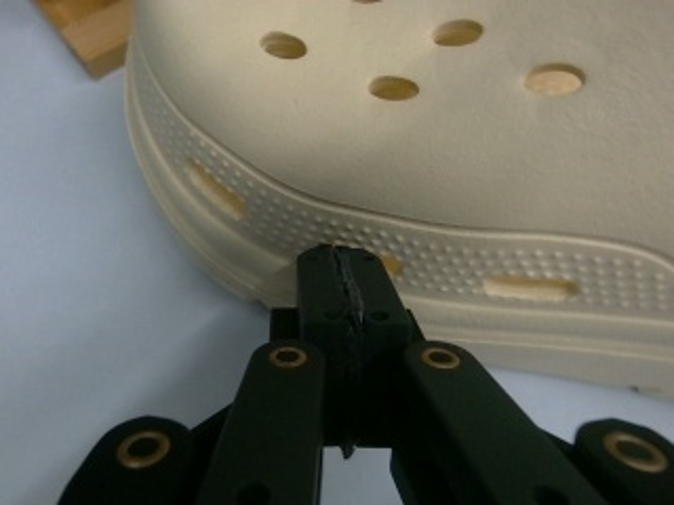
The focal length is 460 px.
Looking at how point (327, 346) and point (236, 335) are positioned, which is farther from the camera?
point (236, 335)

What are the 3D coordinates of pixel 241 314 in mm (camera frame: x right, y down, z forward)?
(-29, 19, 137)

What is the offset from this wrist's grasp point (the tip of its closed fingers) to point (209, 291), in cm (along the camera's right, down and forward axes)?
(-3.9, 0.5, 2.5)

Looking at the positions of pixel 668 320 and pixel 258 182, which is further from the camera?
pixel 668 320

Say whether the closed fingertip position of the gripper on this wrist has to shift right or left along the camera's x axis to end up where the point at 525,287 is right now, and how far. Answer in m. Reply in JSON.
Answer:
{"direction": "right", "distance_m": 0.049}

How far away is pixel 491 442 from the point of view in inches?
2.22

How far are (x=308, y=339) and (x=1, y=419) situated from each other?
102mm

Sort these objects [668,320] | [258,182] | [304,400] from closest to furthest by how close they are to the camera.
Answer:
1. [304,400]
2. [258,182]
3. [668,320]

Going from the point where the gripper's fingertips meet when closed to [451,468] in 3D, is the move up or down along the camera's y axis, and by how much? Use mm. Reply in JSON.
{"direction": "down", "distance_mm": 19}

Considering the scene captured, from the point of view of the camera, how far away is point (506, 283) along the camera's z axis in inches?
4.83

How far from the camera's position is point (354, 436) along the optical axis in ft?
0.27

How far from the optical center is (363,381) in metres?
0.08

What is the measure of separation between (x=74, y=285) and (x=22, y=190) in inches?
1.64

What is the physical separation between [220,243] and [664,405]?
119 mm

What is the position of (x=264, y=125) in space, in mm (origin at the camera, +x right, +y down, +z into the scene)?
(-19, -32, 115)

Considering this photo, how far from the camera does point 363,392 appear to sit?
3.18 inches

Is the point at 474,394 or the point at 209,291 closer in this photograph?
the point at 474,394

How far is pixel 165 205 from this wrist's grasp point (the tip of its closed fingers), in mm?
52

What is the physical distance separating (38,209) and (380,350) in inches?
5.04

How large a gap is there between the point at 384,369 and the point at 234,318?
68 millimetres

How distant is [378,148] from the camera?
11.3cm

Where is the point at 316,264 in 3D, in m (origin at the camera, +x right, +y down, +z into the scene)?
(-0.004, 0.002, 0.096)

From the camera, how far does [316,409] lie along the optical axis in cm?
6.1

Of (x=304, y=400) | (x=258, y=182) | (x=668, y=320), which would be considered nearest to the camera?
(x=304, y=400)

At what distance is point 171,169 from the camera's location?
0.11 metres

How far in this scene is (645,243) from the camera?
0.367 feet

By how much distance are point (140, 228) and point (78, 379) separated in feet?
0.16
